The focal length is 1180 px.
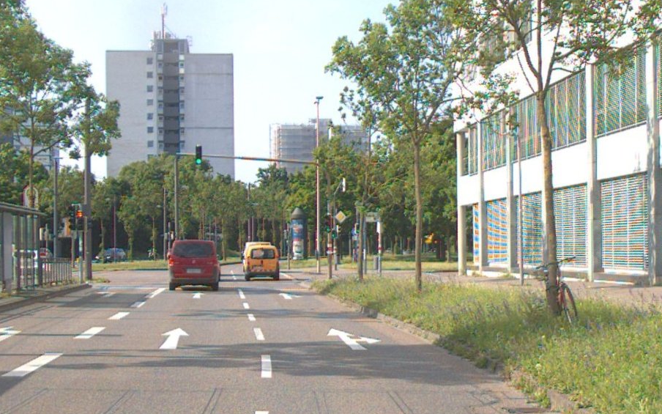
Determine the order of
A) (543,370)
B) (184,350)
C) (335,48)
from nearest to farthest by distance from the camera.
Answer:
(543,370), (184,350), (335,48)

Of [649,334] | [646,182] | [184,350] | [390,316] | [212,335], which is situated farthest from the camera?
[646,182]

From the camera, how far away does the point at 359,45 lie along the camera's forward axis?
101 feet

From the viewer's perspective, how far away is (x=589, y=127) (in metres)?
37.3

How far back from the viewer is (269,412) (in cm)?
1150

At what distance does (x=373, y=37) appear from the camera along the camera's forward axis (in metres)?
30.8

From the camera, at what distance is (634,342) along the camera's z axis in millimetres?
13709

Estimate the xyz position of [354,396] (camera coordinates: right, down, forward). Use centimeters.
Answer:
(26, 196, 1283)

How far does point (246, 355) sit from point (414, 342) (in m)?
3.65

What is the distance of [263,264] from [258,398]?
46.4m

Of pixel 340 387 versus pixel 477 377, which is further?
pixel 477 377

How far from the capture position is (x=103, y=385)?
13.5 metres

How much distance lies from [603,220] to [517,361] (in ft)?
75.4

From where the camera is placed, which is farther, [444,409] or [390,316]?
[390,316]

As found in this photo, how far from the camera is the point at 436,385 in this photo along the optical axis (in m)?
13.9

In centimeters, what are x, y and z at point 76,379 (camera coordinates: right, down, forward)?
(-303, 196, 1417)

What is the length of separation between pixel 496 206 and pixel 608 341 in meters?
37.7

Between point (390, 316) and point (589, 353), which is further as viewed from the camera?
point (390, 316)

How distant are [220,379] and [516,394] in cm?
367

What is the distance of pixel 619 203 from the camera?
116ft

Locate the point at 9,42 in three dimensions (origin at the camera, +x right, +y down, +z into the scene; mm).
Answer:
(-7636, -3713, 28564)

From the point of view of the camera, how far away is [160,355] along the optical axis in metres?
17.4

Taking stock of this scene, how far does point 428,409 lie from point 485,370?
4.02m
